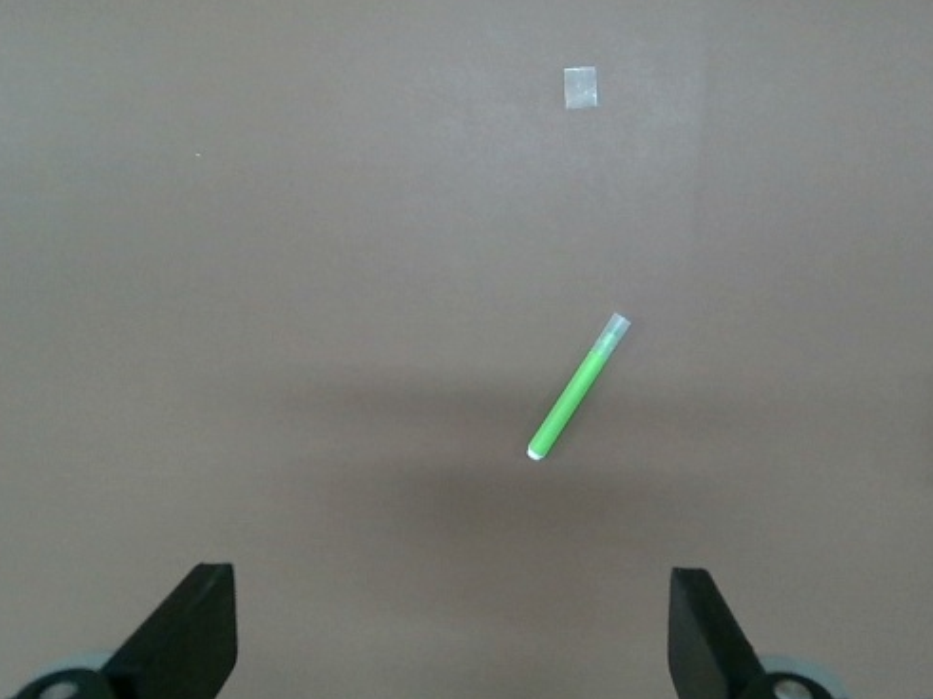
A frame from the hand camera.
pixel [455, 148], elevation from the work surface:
0 cm
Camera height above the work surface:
57 cm
